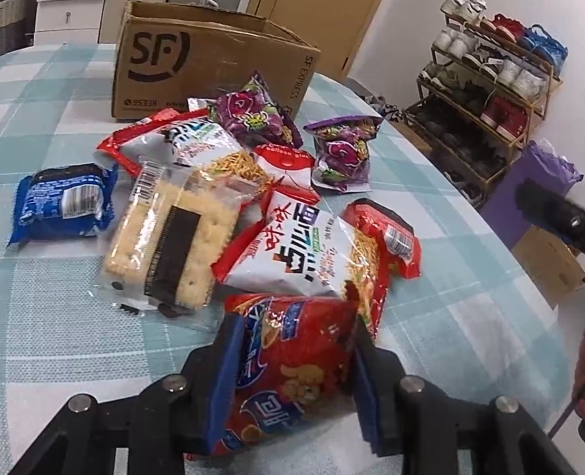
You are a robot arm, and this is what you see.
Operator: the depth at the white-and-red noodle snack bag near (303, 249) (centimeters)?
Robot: Its depth is about 20.5 centimeters.
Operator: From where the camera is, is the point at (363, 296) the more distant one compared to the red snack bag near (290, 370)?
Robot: Yes.
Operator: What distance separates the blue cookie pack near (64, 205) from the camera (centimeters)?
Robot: 17.4 centimeters.
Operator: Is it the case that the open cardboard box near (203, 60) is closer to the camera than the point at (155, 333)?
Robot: No.
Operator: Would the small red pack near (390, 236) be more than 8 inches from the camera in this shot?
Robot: Yes.
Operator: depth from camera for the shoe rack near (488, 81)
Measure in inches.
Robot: Roughly 61.5 inches from the viewpoint.
